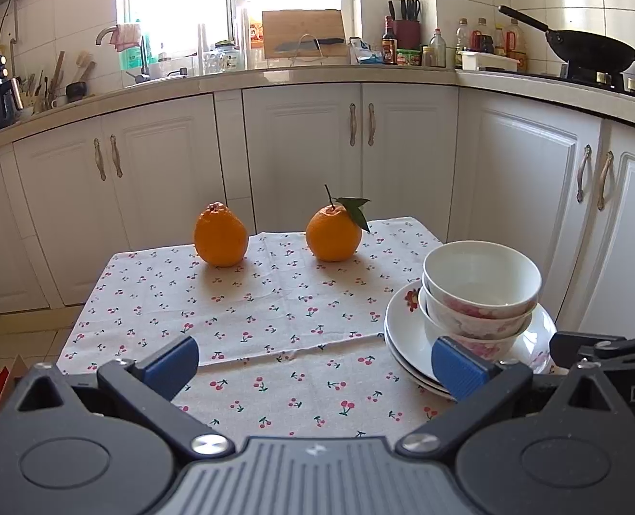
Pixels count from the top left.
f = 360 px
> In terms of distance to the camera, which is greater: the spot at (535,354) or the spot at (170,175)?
the spot at (170,175)
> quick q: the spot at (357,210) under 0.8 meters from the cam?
yes
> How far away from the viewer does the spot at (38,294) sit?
1.116 meters
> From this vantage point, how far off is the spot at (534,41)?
1.137 meters
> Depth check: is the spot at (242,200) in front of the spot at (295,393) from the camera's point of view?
no
